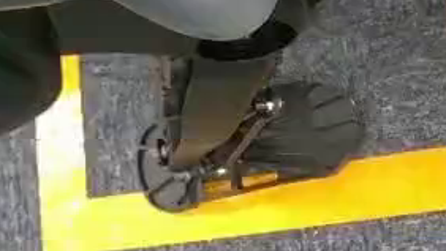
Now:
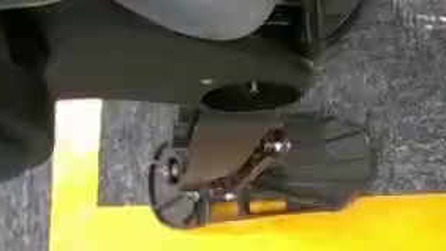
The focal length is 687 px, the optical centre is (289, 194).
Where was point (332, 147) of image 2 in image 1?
[319, 114]
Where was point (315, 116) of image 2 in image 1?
[299, 85]
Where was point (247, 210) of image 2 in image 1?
[240, 185]
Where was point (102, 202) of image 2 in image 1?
[91, 194]
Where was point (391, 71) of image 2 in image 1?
[370, 33]
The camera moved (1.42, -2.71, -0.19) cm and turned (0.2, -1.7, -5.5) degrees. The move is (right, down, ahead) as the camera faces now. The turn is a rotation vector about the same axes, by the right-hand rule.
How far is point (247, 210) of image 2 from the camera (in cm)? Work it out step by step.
Match in image 1: (240, 185)
Lens distortion: small
Without the rotation = (240, 185) rotated by (-0.2, 1.7, 5.5) degrees = (261, 184)
Disparity in y = 184 - 210 = -26 px
Pixels from centre = 184 - 194 = -10 px
Depth = (focal length * move down - pixels from centre * move ahead) / disparity = (687 * (-2.71) - (-10) * (-0.19)) / (-26) = (-1861.77 - 1.9) / (-26) = -1863.67 / (-26) = 71.7 cm
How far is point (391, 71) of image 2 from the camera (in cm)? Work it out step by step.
Match in image 1: (370, 33)
Lens distortion: small
Without the rotation = (370, 33) rotated by (-0.2, 1.7, 5.5) degrees = (406, 44)
Disparity in y = 44 - 71 = -27 px
Pixels from centre = 44 - 194 = -150 px
Depth = (focal length * move down - pixels from centre * move ahead) / disparity = (687 * (-2.71) - (-150) * (-0.19)) / (-27) = (-1861.77 - 28.5) / (-27) = -1890.27 / (-27) = 70.0 cm
